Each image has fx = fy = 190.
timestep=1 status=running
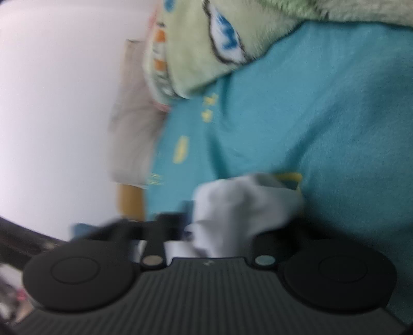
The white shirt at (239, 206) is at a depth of 8.0 cm.
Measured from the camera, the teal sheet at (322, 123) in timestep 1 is 9.7 cm away.
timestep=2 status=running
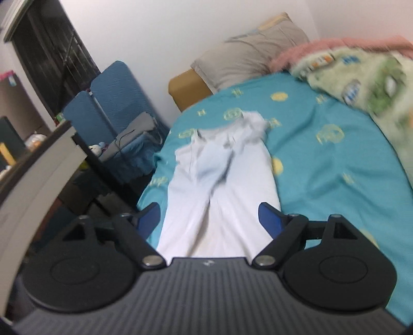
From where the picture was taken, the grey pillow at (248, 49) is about 93.3 cm away.
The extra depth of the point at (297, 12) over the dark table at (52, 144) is 32.4 cm.
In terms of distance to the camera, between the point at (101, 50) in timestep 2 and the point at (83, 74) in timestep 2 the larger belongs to the point at (83, 74) in timestep 2.
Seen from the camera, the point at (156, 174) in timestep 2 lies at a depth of 68.4 cm.
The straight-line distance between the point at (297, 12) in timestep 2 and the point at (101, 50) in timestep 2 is 144.2 cm.
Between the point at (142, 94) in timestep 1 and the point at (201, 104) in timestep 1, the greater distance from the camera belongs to the point at (142, 94) in timestep 1.
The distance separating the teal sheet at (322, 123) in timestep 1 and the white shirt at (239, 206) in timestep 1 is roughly 6.9 cm.
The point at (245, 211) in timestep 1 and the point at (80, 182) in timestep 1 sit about 119.8 cm from each other.
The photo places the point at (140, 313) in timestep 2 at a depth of 3.1 cm.
